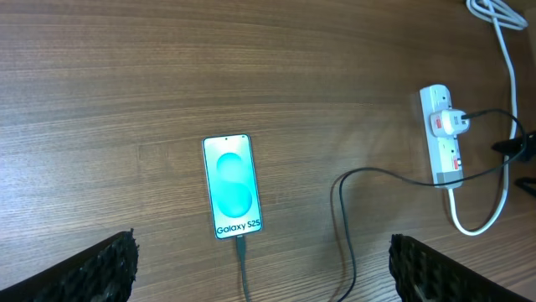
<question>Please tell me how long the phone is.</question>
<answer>around 145 millimetres</answer>
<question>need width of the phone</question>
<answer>70 millimetres wide.</answer>
